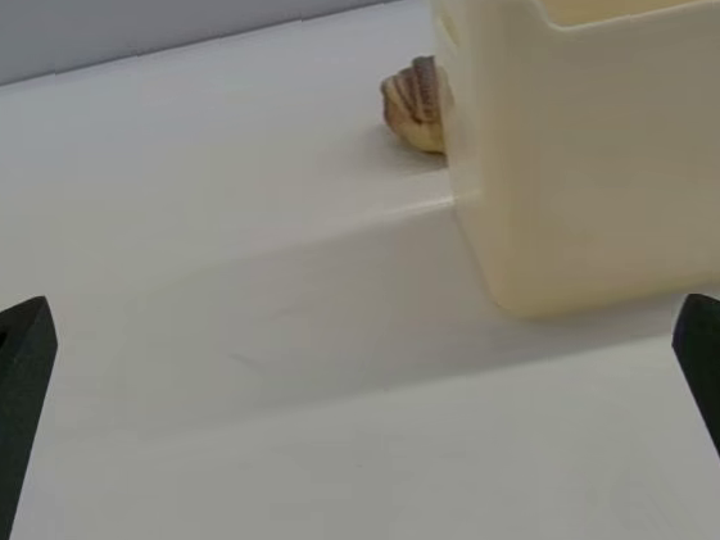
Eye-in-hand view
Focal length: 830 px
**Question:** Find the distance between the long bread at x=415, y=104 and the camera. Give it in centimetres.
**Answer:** The depth of the long bread at x=415, y=104 is 41.1 centimetres.

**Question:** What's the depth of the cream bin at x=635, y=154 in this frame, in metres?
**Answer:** The z-distance from the camera to the cream bin at x=635, y=154 is 0.278 metres.

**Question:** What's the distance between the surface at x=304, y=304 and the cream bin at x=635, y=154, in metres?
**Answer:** The 3D distance between the surface at x=304, y=304 and the cream bin at x=635, y=154 comes to 0.141 metres.

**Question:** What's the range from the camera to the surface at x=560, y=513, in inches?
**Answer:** Relative to the camera, the surface at x=560, y=513 sits at a depth of 9.6 inches.

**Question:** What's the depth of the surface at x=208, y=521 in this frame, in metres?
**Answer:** From the lens, the surface at x=208, y=521 is about 0.260 metres away.

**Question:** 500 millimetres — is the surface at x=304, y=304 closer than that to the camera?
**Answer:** Yes

